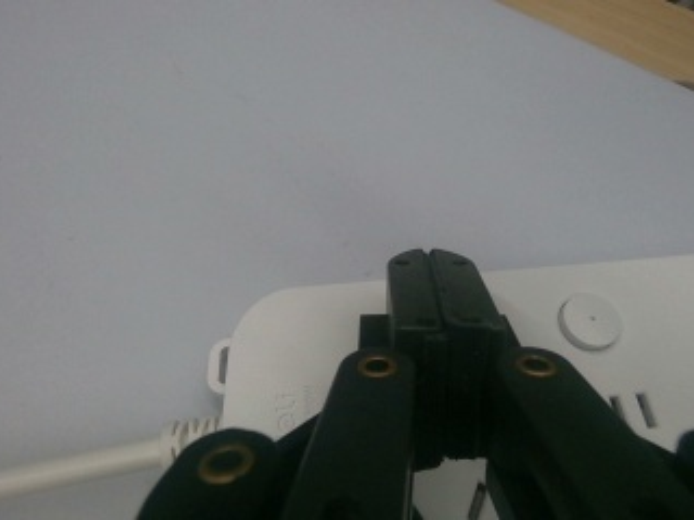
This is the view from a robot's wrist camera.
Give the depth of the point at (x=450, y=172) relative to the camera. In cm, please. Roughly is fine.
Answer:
18 centimeters.
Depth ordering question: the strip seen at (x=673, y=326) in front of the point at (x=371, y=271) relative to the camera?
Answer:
Yes.
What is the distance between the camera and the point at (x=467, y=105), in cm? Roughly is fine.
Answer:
20 centimeters.
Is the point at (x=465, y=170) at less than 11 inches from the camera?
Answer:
Yes.
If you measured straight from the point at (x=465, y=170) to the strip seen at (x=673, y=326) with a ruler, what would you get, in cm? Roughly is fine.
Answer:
9 centimeters.
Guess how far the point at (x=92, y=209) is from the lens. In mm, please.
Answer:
176 millimeters.
